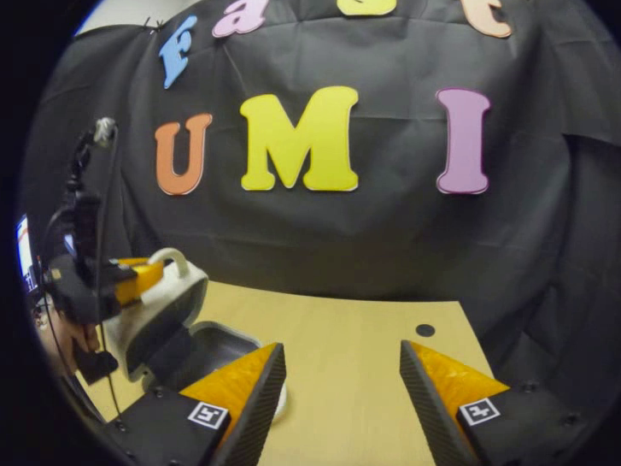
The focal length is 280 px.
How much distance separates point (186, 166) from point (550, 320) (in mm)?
1438

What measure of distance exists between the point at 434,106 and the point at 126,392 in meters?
1.08

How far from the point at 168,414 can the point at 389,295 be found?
2.705 feet

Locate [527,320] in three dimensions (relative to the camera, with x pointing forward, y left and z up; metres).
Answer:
(0.721, -0.755, -0.339)

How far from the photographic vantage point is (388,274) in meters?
0.80

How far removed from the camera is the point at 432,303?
0.79 metres

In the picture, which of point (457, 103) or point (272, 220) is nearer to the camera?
point (457, 103)

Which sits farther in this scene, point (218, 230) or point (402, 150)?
point (218, 230)

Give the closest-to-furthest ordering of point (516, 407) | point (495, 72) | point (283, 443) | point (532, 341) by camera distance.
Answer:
point (516, 407)
point (283, 443)
point (495, 72)
point (532, 341)

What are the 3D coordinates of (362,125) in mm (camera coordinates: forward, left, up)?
(693, -133, 329)

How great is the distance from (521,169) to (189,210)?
42.42 inches

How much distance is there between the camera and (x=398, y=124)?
66.7cm

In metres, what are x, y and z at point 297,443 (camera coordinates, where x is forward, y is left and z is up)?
(0.354, 0.035, -0.411)

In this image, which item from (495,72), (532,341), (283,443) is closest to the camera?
(283,443)

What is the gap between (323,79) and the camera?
0.68 m

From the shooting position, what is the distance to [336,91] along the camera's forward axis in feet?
2.24

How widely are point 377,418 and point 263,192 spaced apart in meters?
0.73

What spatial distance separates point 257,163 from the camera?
0.81 m

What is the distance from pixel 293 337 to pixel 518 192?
0.77 meters

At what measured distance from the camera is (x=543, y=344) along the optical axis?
0.68 metres

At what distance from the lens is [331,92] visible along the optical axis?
68.7cm

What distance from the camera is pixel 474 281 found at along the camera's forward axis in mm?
737
